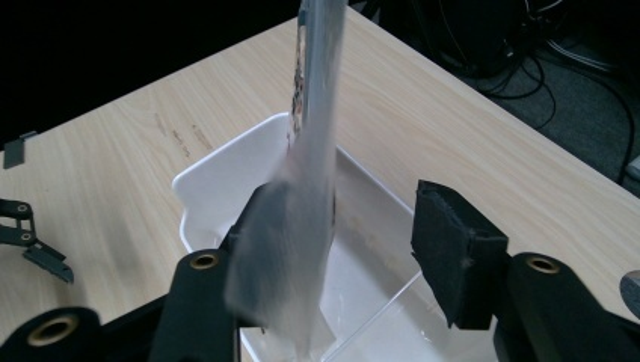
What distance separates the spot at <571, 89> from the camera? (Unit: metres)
Somewhere near 1.290 metres.
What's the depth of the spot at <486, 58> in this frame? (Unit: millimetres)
The spot at <486, 58> sits about 1252 millimetres away.
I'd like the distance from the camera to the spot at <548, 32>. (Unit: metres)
That's 1.340 metres.
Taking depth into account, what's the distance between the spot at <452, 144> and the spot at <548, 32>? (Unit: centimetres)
It's about 138.1 centimetres.
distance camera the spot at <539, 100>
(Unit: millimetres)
Roughly 1275 millimetres.
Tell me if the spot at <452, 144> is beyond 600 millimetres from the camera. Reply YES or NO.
NO
